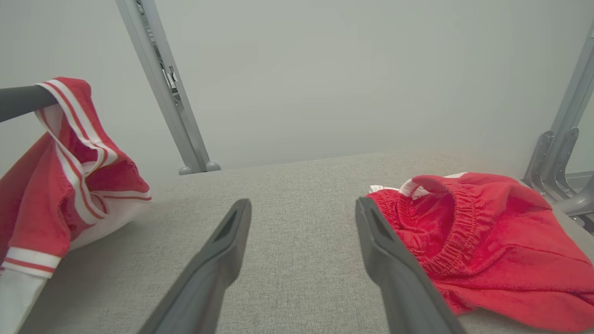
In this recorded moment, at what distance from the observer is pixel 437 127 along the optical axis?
0.678 metres

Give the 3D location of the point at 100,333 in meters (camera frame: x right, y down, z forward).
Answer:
(-0.160, 0.136, 0.208)

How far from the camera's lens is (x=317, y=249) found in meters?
0.257

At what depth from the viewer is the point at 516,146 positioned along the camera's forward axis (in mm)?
705

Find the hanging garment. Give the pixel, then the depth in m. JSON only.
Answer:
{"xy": [69, 168], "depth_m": 0.199}

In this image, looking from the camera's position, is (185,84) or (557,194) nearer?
(185,84)

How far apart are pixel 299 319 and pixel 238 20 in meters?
0.575

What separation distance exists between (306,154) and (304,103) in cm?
14.8

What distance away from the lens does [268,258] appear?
0.254 m

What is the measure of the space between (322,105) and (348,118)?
7.8 centimetres

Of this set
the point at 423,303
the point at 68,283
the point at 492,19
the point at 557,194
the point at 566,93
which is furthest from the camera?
the point at 557,194

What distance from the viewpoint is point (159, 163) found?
28.74 inches

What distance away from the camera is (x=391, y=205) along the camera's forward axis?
25.2cm

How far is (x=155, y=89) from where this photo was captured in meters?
0.624

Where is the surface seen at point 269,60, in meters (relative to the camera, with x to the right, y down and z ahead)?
(-0.065, -0.246, 0.597)

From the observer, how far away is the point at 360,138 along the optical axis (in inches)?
27.50

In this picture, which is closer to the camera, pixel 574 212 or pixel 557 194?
pixel 574 212

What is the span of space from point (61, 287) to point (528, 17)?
0.913 meters
